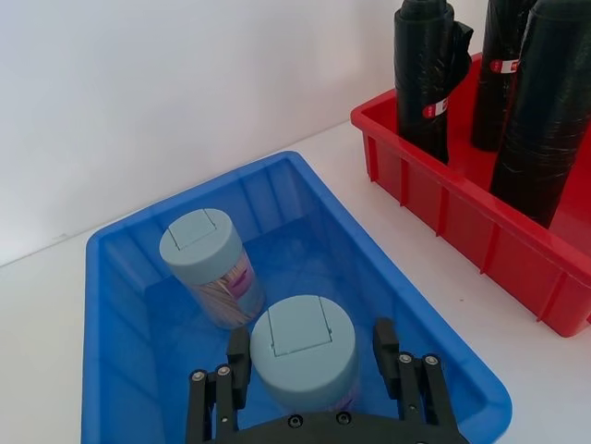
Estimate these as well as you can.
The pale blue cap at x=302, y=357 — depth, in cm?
16.1

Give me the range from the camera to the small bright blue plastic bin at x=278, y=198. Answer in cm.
31.6

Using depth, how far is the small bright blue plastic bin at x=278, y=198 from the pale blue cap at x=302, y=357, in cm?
17.4

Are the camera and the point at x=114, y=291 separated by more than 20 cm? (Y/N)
Y

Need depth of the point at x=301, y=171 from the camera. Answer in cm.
27.8

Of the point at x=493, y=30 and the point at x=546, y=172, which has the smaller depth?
point at x=546, y=172

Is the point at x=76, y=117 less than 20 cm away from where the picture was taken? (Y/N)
N

